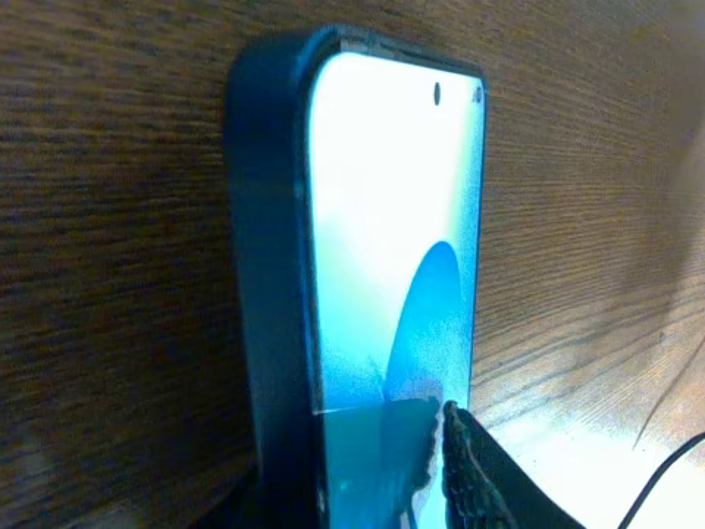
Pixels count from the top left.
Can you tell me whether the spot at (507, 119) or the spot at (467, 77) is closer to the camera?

the spot at (467, 77)

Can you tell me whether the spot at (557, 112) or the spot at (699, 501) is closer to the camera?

the spot at (557, 112)

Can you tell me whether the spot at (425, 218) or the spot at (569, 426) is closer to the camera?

the spot at (425, 218)

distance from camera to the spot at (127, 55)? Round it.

0.06 m

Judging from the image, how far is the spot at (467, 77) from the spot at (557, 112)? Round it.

0.05 m

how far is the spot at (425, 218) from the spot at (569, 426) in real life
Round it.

0.15 m

